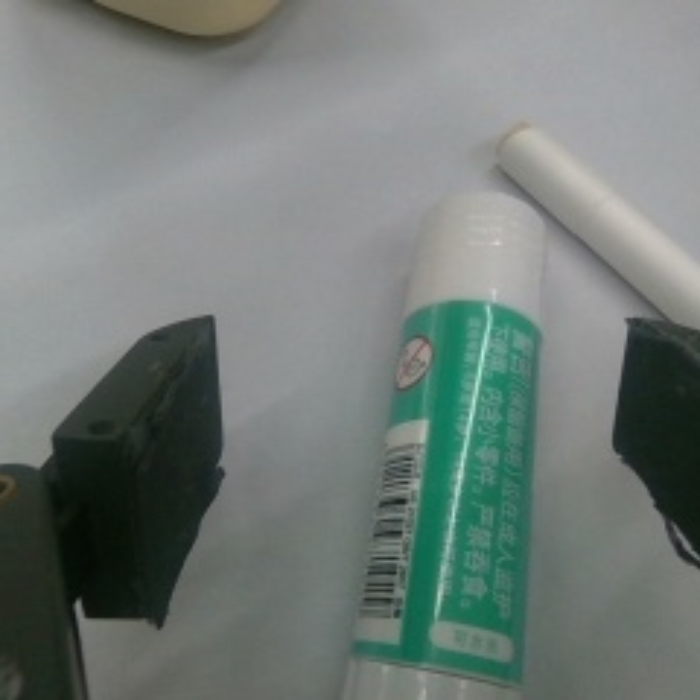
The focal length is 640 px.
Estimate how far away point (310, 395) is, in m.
0.125
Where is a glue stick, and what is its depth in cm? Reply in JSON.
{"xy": [444, 593], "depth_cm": 8.9}
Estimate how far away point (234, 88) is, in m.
0.162
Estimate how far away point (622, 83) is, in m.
0.178
